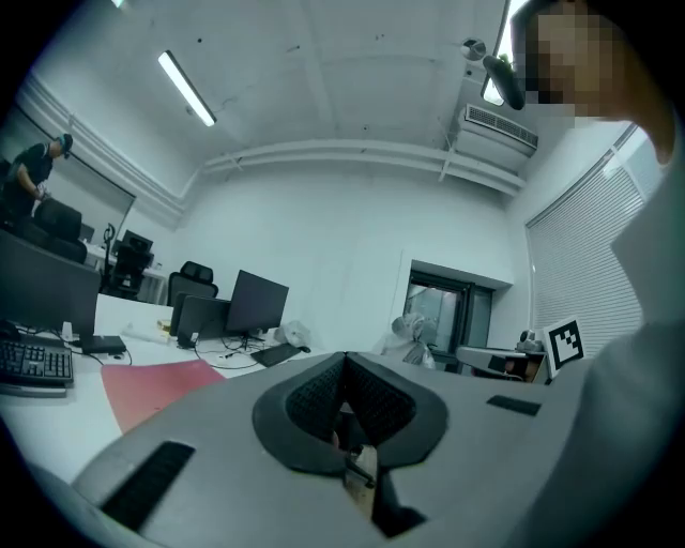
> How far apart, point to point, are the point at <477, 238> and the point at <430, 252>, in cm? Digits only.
61.5
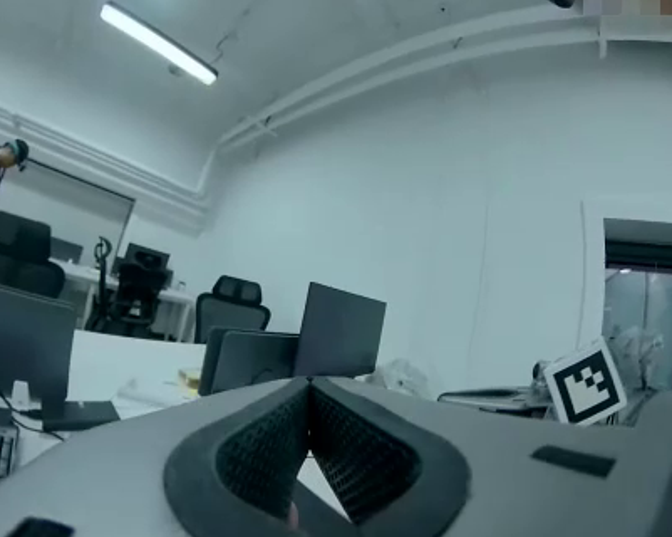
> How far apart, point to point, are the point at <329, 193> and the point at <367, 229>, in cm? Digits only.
54.7
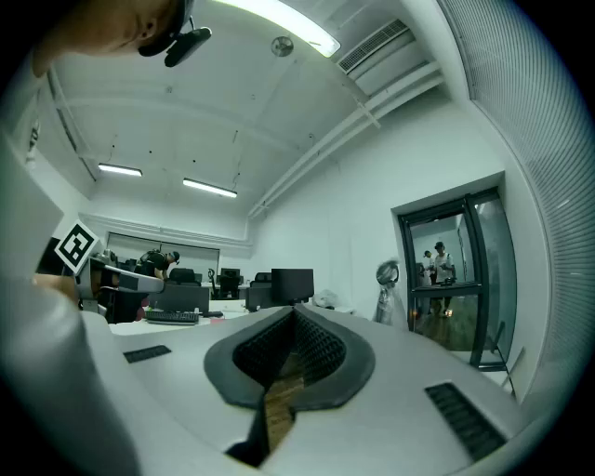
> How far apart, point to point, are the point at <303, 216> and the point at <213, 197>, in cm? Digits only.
299.5
